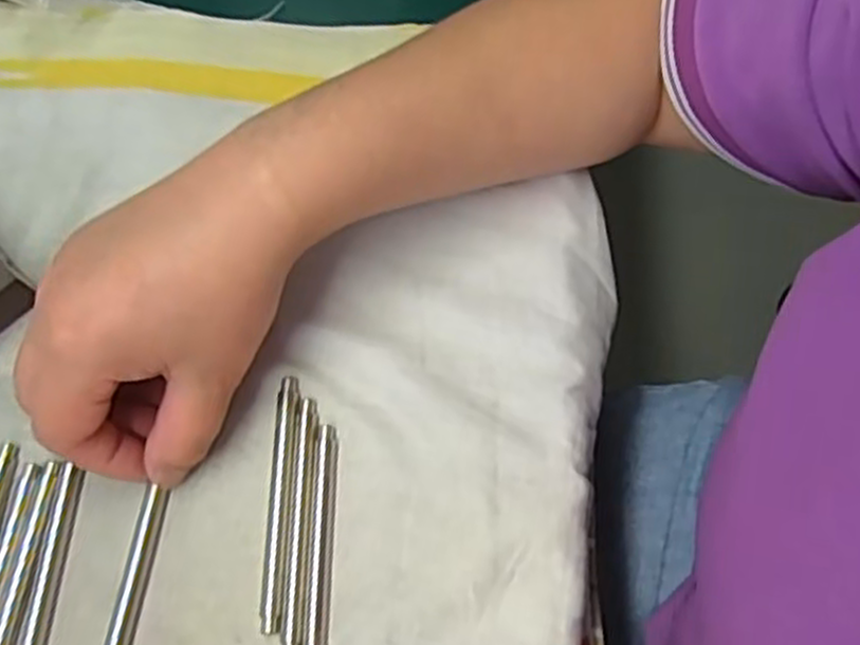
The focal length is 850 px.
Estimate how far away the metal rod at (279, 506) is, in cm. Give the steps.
Opposite edges: (290, 376), (269, 636)
Real size ~ 9.9 cm
Apparent size = sqrt((290 - 269)**2 + (636 - 376)**2) = 261 px
Depth = focal length * real size / apparent size = 850 * 9.9 / 261 = 32.2 cm
